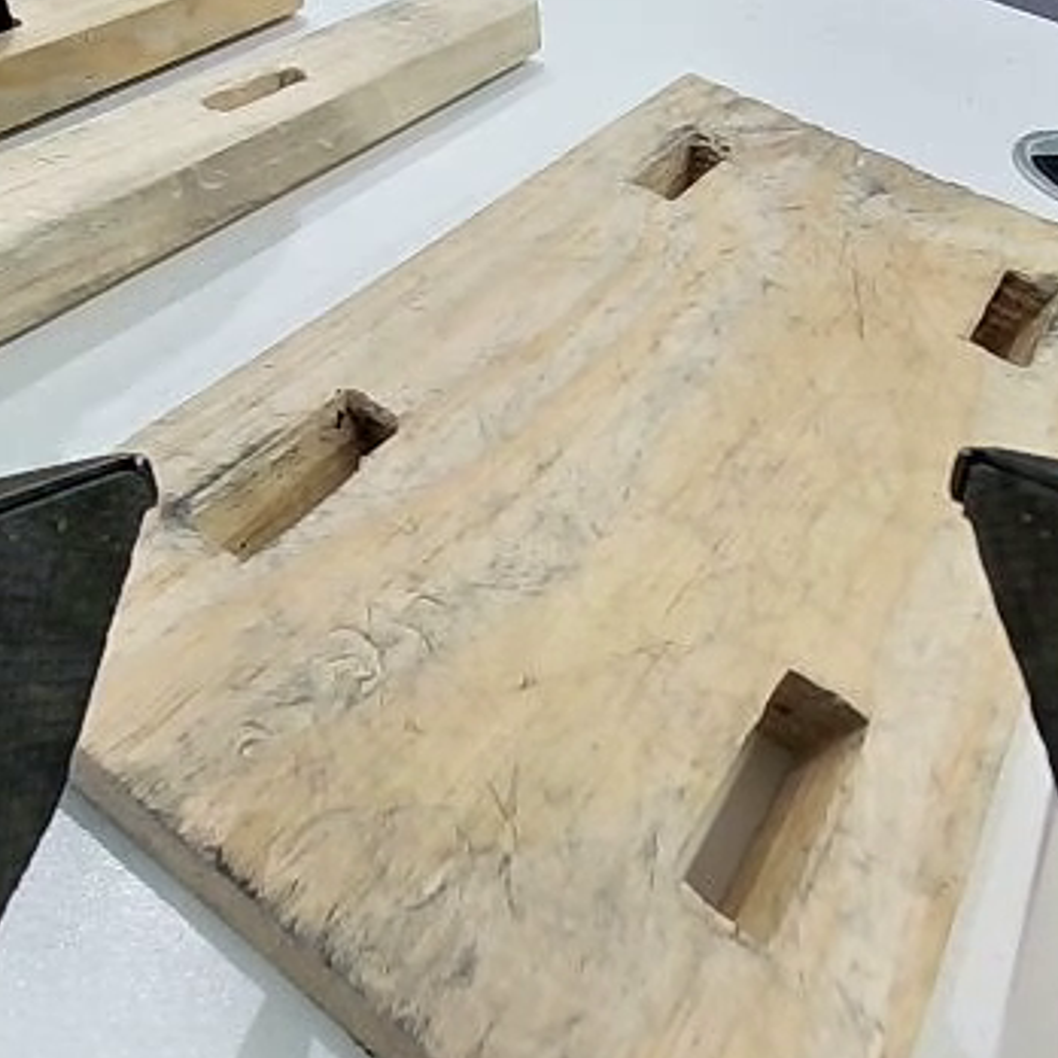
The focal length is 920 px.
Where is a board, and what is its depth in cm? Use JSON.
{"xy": [557, 685], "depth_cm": 13.0}
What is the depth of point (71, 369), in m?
0.19
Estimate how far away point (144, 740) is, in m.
0.12
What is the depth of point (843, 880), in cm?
11.6
